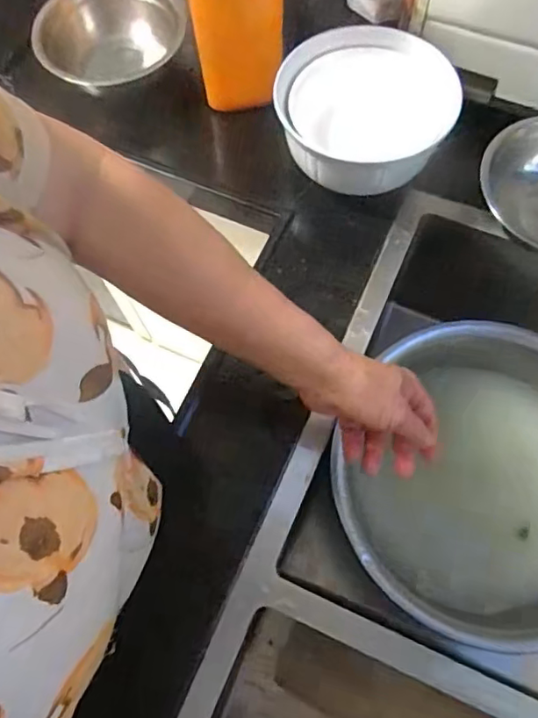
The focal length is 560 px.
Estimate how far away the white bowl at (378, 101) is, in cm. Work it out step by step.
Opposite edges: (273, 105), (462, 105)
Actual size ≈ 18.9 cm
Apparent size = 462 - 273 = 189 px
Depth = focal length * actual size / apparent size = 560 * 18.9 / 189 = 56.0 cm
